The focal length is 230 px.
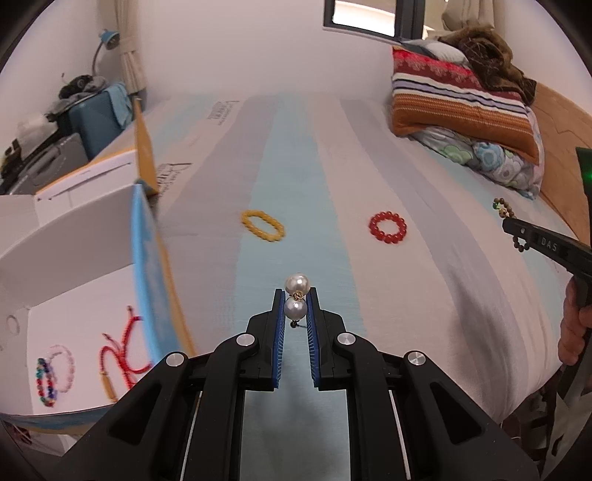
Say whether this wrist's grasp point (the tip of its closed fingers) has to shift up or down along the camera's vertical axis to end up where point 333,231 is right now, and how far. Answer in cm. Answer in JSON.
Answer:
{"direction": "up", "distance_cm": 5.3}

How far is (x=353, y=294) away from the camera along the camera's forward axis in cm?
26.9

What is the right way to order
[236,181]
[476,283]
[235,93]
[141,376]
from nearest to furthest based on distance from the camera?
1. [141,376]
2. [476,283]
3. [236,181]
4. [235,93]

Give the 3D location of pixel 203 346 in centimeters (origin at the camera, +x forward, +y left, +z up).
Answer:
(21.3, 9.8, -11.0)

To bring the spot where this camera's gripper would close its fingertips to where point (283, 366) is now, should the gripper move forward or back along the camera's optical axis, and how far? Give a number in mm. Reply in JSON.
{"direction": "forward", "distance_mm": 77}

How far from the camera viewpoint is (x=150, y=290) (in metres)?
0.141

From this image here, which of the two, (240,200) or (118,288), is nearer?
(118,288)

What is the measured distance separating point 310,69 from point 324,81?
0.331 feet

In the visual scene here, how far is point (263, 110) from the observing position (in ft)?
2.660

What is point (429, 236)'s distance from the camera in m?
0.354

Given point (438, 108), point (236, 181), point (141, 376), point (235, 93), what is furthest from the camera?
point (235, 93)

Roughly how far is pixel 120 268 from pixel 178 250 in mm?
99

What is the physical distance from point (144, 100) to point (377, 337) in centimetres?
147.7

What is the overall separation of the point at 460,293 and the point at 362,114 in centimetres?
87.5

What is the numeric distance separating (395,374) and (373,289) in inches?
8.78

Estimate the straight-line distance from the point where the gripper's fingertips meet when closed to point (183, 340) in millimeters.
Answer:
137

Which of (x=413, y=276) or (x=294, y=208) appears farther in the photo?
(x=294, y=208)

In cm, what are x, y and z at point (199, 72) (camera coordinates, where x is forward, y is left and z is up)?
(84.5, 48.4, 87.6)

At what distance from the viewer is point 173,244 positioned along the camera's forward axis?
309 mm

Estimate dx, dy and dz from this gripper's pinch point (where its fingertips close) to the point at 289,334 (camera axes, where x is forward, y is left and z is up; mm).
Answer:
(101, 6, -63)

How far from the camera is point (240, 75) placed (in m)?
0.887

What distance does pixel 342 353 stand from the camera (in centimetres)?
7.1

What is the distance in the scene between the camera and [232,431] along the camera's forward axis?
40 millimetres

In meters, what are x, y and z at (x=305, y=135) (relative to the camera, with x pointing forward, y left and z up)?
(0.650, -0.035, 0.334)

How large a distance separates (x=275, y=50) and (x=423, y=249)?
43.52 inches

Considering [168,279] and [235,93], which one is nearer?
[168,279]

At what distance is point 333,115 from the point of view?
0.812 meters
